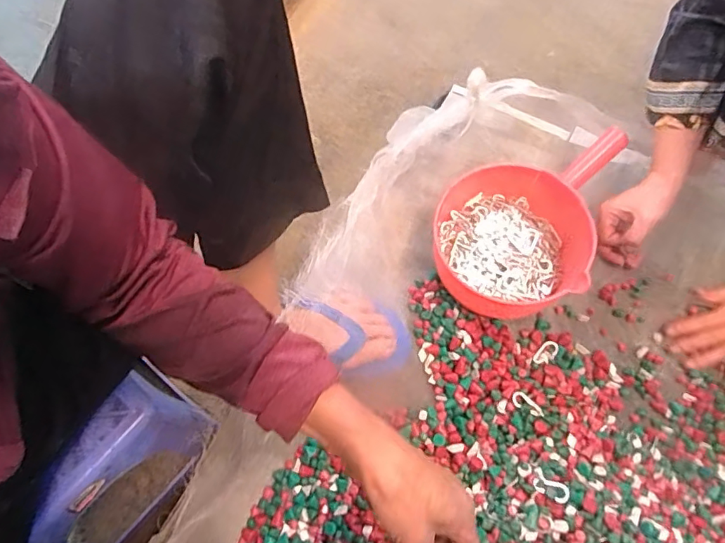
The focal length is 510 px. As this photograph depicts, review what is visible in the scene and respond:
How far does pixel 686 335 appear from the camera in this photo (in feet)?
2.103

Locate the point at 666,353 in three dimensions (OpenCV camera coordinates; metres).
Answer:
(0.384, 0.104, 0.645)

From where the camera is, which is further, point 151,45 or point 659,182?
point 659,182

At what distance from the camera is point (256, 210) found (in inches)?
16.15

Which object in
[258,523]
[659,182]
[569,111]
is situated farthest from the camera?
[569,111]

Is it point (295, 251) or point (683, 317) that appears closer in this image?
point (683, 317)

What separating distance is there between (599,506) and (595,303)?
0.259m

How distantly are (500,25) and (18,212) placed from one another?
1080 mm

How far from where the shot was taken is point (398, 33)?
103.5 cm

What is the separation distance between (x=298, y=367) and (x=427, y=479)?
0.368 feet

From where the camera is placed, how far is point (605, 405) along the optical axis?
0.618 meters

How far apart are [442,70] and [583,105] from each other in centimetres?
35.7

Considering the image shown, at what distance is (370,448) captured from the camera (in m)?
0.325

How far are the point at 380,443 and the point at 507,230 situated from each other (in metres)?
0.414

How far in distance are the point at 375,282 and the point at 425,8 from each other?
70.7cm

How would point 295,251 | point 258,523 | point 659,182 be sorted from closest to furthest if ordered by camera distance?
point 258,523
point 659,182
point 295,251

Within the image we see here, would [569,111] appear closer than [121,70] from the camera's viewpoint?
No

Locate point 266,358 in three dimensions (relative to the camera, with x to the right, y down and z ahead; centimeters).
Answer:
(-6.5, 5.9, 34.1)

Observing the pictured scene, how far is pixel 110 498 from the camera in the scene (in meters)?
0.683

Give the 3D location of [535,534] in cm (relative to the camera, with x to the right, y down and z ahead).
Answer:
(17.4, 26.5, 51.3)

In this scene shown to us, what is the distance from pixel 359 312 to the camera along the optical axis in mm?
622

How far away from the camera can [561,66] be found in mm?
1005

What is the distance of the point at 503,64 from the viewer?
1.002m
